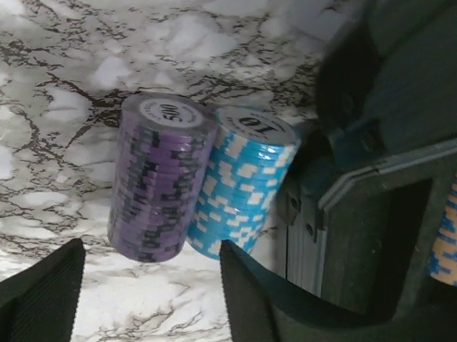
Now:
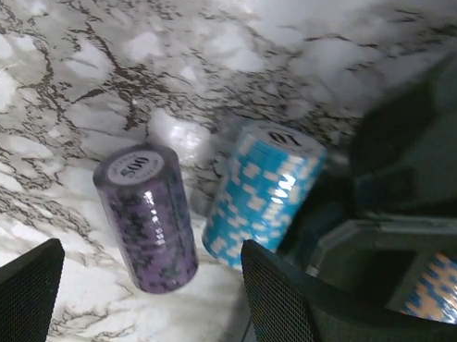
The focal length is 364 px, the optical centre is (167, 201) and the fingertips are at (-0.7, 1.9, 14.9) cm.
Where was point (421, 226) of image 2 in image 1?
[425, 155]
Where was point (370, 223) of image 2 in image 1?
[365, 171]
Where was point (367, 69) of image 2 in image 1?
[349, 0]
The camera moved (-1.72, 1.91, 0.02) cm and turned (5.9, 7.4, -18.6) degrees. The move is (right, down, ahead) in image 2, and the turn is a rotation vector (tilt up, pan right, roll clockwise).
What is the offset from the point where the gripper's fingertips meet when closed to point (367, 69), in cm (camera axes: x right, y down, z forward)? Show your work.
Same point in image 1: (349, 0)
Lens distortion: small
With the camera's turn undone = (349, 0) rotated by (-5.9, -7.4, 18.6) degrees = (331, 110)
Parallax in y = 110 - 69 = 41 px
Pixels from centre = 110 - 201 = -91 px
Depth = (focal length · move down - pixels from centre · move ahead) / parallax = (364 · 1.91 - (-91) · 0.02) / 41 = (695.24 - (-1.82)) / 41 = 697.06 / 41 = 17.0 cm
Right of the camera ≈ 9.5 cm
Down from the camera ≈ -6.2 cm
From the fingertips = (right, down, depth) - fingertips = (9.5, -6.2, 17.0) - (-0.7, 1.9, 14.9) = (10.2, -8.1, 2.1) cm
Between the fingers? no
